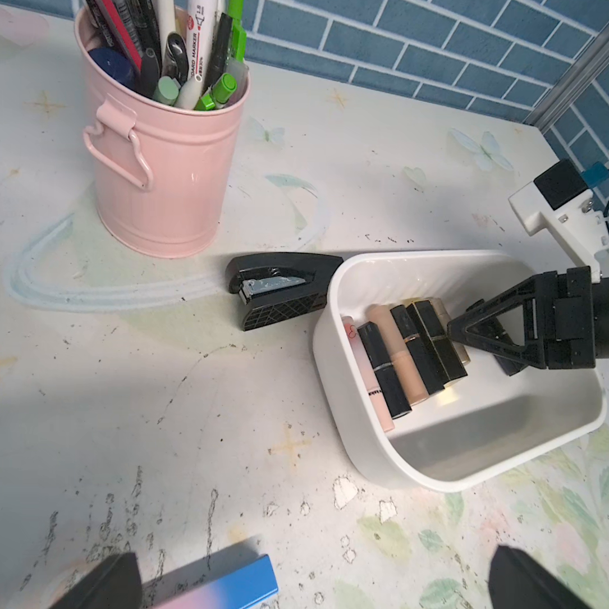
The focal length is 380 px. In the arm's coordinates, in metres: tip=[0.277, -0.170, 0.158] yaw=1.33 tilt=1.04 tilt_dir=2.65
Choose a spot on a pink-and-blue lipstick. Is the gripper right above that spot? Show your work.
Pink-and-blue lipstick: pixel (212, 595)
Going straight down, the gripper lands at: (210, 567)
Gap right in the picture ≈ 0.000 m
Gap up in the picture ≈ -0.012 m
Picture right, in the arm's axes = (cos(yaw), sin(yaw)) = (cos(1.33), sin(1.33)) = (0.238, 0.971)
Picture up, in the arm's axes = (-sin(yaw), cos(yaw)) = (-0.971, 0.238)
Move = gap right * picture right + gap up * picture up = 0.000 * (0.238, 0.971) + (-0.012) * (-0.971, 0.238) = (0.012, -0.003) m
Goal = tip + move = (0.277, -0.170) + (0.012, -0.003) = (0.289, -0.173) m
Length of the move = sqrt(0.012^2 + (-0.003)^2) = 0.012 m
Lined up (within 0.02 m)? 0.012 < 0.02, so yes
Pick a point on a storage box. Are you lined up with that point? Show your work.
Storage box: pixel (456, 454)
Going straight down, the gripper lands at: (210, 567)
Gap right in the picture ≈ 0.190 m
Gap up in the picture ≈ 0.077 m
Picture right, in the arm's axes = (cos(yaw), sin(yaw)) = (cos(1.33), sin(1.33)) = (0.238, 0.971)
Picture up, in the arm's axes = (-sin(yaw), cos(yaw)) = (-0.971, 0.238)
Move = gap right * picture right + gap up * picture up = 0.190 * (0.238, 0.971) + 0.077 * (-0.971, 0.238) = (-0.030, 0.203) m
Goal = tip + move = (0.277, -0.170) + (-0.030, 0.203) = (0.247, 0.033) m
Length of the move = sqrt((-0.030)^2 + 0.203^2) = 0.205 m
Lined up (within 0.02 m)? 0.205 >= 0.02, so no
